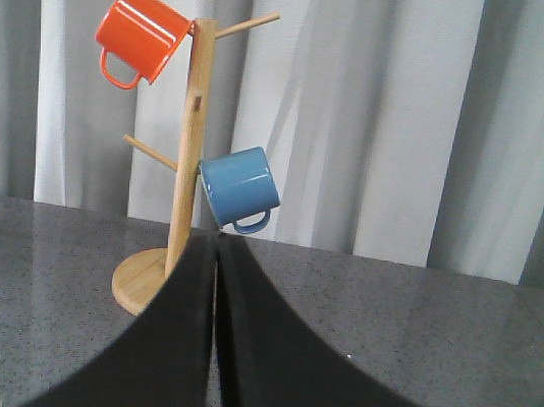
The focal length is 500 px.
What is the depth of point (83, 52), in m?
0.65
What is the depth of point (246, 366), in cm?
6.5
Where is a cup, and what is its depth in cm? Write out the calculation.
Pixel: (236, 180)
Endpoints: (209, 202), (274, 183)
Apparent size = sqrt((274 - 209)**2 + (202 - 183)**2) = 68 px
Actual size ~ 6.8 cm
Distance from the camera = focal length * actual size / apparent size = 500 * 6.8 / 68 = 50.0 cm
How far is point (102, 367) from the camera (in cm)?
6.4
